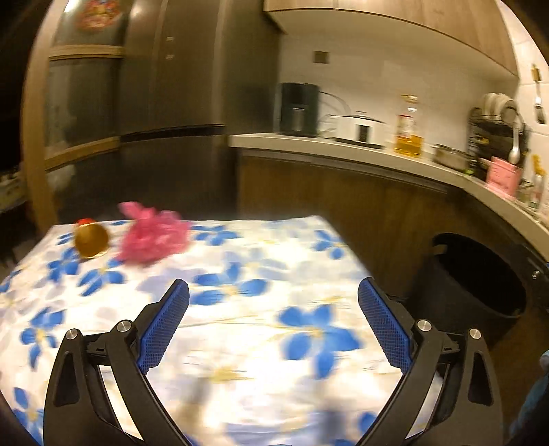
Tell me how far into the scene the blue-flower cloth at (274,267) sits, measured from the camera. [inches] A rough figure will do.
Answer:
13 in
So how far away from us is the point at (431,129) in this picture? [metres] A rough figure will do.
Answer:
0.94 m
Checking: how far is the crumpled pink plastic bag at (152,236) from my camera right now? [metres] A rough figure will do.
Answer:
0.27 m
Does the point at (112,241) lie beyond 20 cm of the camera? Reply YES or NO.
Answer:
YES
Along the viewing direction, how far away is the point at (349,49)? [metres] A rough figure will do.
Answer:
0.91 m
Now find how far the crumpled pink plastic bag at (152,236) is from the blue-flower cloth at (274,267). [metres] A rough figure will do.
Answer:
0.19 m
